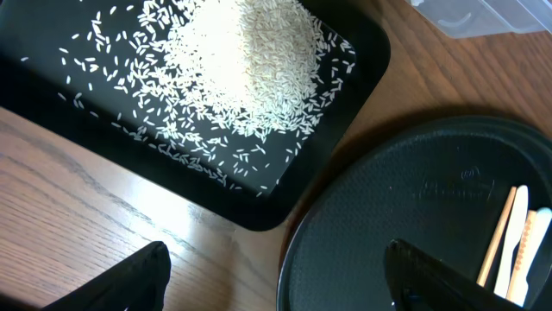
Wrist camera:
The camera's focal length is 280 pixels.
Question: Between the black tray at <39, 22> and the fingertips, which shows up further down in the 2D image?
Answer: the fingertips

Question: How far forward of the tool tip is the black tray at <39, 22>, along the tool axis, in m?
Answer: 0.156 meters

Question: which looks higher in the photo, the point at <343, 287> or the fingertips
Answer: the fingertips

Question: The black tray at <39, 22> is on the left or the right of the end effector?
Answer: left

